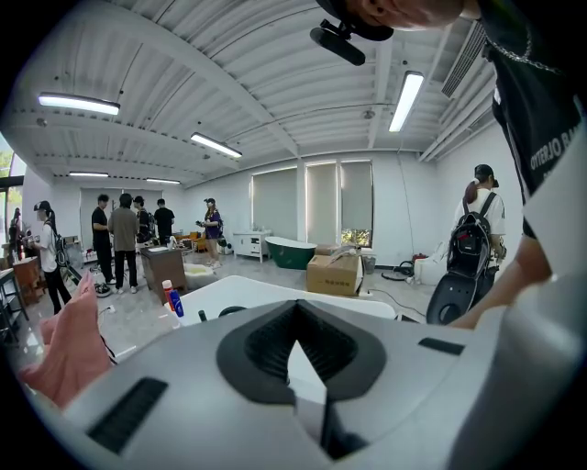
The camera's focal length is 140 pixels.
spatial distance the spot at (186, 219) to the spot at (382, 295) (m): 7.31
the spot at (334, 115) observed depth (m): 1.85
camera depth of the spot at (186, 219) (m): 5.32
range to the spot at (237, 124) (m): 2.03
